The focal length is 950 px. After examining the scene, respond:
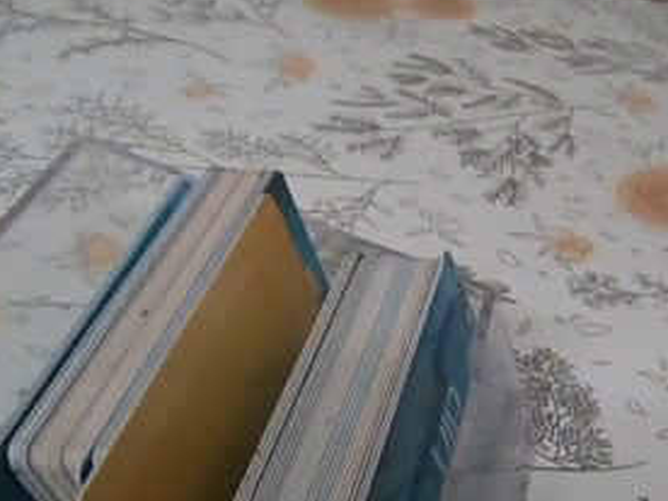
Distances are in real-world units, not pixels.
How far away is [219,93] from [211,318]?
20.4cm

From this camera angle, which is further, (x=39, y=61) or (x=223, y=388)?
(x=39, y=61)

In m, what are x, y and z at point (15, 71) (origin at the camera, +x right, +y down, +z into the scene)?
(-0.114, -0.064, 0.377)

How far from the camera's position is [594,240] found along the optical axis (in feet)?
1.02

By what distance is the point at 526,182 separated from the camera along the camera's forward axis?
337 millimetres

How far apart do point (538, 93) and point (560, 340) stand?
14.6 centimetres

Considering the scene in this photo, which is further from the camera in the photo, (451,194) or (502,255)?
(451,194)

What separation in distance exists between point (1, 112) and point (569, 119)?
20.6cm

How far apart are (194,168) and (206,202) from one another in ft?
0.43

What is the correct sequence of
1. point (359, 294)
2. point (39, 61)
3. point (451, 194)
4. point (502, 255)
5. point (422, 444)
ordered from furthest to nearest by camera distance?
1. point (39, 61)
2. point (451, 194)
3. point (502, 255)
4. point (359, 294)
5. point (422, 444)

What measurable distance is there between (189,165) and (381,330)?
15.9 centimetres

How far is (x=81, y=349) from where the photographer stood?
171 millimetres

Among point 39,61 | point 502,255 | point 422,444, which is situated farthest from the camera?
point 39,61

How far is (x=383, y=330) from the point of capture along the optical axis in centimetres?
19.4

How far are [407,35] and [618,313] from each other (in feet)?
0.59

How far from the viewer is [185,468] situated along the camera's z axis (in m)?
0.17

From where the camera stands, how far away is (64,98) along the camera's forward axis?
0.36 m

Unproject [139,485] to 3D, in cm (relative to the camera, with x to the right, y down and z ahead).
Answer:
(-3.1, 3.8, 15.8)

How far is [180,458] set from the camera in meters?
0.17

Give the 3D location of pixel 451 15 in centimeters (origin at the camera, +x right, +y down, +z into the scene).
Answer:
(5.3, -10.5, 43.3)

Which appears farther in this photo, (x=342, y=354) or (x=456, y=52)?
(x=456, y=52)

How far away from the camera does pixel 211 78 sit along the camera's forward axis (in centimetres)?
38.0

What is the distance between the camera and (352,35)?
41.3cm
